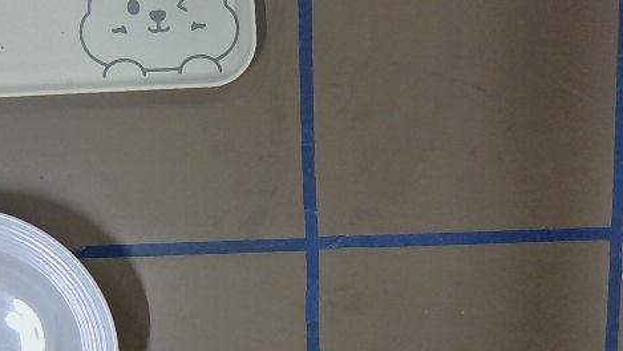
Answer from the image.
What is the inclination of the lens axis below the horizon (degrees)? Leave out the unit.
82

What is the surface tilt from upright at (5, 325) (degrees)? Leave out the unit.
89

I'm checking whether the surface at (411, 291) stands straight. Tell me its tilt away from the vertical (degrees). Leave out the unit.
90

